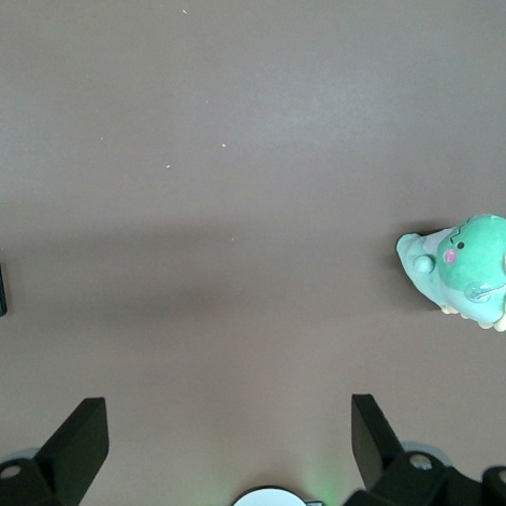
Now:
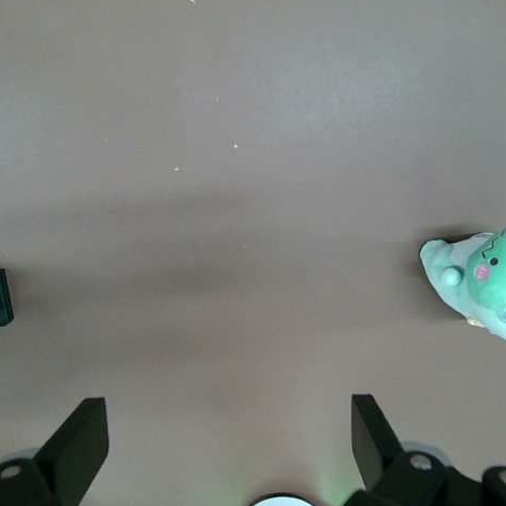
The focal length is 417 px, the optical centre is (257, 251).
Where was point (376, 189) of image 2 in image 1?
[355, 186]
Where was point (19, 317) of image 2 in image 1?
[13, 310]
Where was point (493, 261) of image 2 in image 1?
[460, 245]
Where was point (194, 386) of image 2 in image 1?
[183, 377]
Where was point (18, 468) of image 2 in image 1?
on the gripper
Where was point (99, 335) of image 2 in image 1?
[91, 328]
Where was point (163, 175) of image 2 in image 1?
[155, 172]
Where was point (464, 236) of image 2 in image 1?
[436, 230]
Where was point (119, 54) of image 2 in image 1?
[116, 59]
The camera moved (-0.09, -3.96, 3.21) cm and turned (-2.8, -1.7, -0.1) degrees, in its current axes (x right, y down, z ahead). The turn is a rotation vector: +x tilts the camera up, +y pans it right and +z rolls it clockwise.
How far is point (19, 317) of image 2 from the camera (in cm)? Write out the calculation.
Match in image 1: (13, 310)
Lens distortion: small
Without the rotation = (13, 310) rotated by (2.8, 1.7, 0.1) degrees = (31, 288)
Disparity in y = 288 - 317 = -29 px
Pixels from centre = 288 - 251 = 37 px
Depth = (focal length * move down - pixels from centre * move ahead) / disparity = (417 * (-3.96) - 37 * 3.21) / (-29) = (-1651.32 - 118.77) / (-29) = -1770.09 / (-29) = 61.0 cm
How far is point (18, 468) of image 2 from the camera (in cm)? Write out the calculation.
Match in image 1: it moves with the camera, so can't triangulate
Estimated depth: about 10.5 cm
